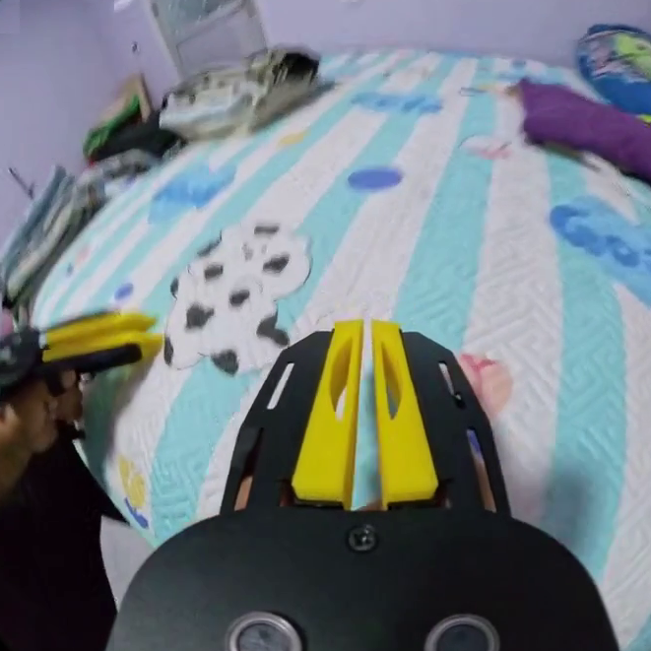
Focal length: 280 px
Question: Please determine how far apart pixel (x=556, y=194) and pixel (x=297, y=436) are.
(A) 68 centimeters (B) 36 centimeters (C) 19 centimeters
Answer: (B)

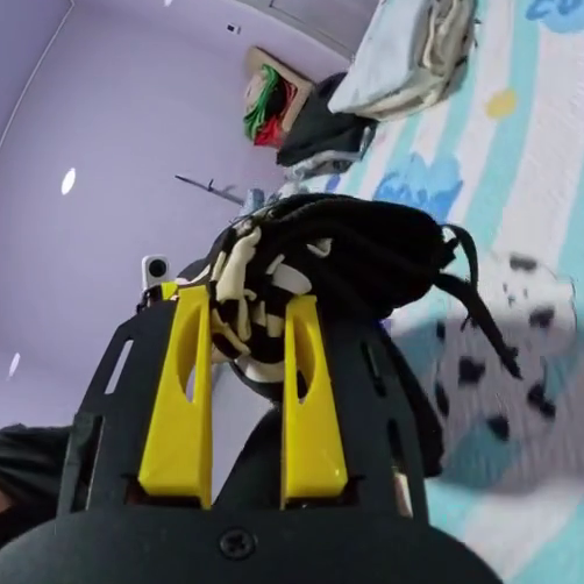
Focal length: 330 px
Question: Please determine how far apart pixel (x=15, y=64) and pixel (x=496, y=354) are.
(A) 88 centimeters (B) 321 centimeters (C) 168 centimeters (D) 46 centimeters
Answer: (B)

